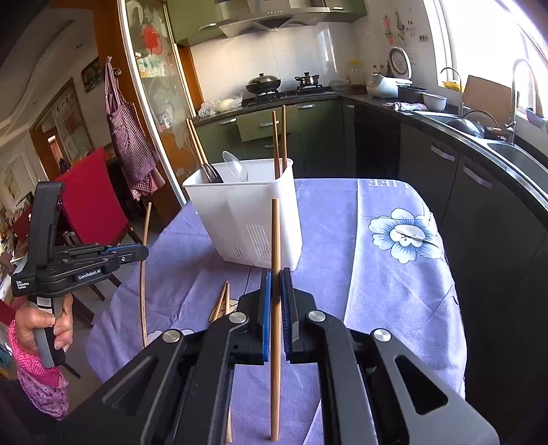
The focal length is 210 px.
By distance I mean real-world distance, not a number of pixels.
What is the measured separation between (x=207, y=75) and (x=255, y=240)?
7.303 ft

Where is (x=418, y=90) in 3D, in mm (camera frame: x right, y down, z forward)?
(818, -758, 777)

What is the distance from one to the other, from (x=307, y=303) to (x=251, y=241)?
0.202 m

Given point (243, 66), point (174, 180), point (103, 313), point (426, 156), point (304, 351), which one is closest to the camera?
point (304, 351)

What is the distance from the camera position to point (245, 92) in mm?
1830

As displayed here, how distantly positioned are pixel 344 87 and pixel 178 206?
6.339 ft

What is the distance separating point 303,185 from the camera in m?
0.506

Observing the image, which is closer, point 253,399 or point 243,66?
point 253,399

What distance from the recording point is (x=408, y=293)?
237mm

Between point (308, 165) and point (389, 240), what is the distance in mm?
1630

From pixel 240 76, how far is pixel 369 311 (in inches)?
89.56

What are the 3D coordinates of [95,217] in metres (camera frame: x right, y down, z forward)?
(-1.045, -0.052, 0.926)

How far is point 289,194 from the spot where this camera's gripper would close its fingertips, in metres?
0.139

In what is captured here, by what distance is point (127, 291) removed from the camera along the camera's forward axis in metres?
0.341

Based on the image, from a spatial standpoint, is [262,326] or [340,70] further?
[340,70]

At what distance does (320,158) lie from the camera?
1792mm

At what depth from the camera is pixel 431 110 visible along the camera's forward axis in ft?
2.466

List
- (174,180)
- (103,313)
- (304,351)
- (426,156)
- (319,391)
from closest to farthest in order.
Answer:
(304,351) < (319,391) < (103,313) < (426,156) < (174,180)

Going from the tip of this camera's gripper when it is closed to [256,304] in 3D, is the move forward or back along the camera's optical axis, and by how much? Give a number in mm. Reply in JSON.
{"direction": "back", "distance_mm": 31}

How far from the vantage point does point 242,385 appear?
0.637 feet

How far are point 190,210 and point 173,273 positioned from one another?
0.219 meters

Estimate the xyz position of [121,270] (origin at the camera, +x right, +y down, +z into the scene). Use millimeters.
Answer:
(-1324, 395, 1475)

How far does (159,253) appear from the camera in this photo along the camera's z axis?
418 mm

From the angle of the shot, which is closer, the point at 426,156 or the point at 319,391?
the point at 319,391

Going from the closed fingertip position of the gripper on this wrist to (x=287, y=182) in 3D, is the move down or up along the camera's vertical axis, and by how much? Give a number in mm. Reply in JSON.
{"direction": "up", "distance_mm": 85}

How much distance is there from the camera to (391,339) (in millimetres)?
63

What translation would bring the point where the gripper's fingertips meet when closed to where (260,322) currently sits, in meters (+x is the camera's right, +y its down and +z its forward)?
(-0.006, 0.004, -0.047)
